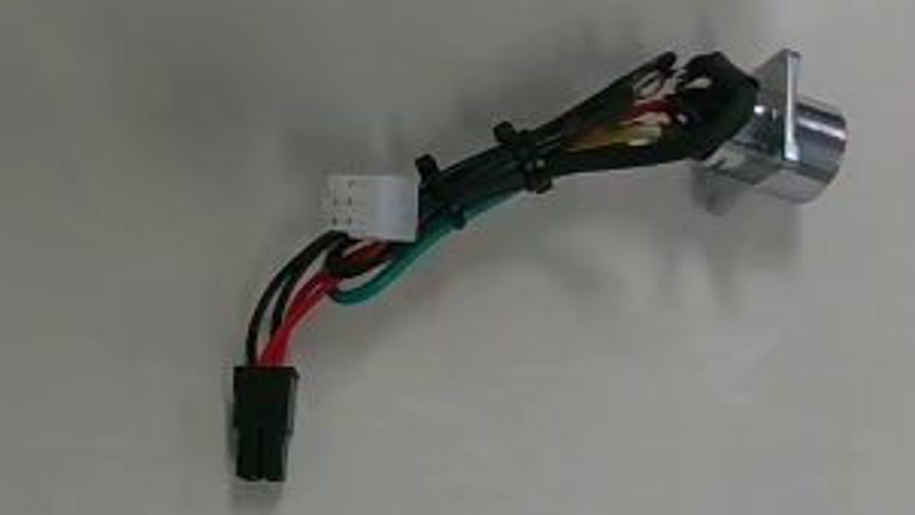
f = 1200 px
the small black plug width across (millimetres): 13
the white connector seen at (352, 204) grasp width (millimetres): 13
approx. length of the small black plug (millimetres): 25
the white connector seen at (352, 204) distance from the small black plug seen at (262, 413) (millimetres): 53
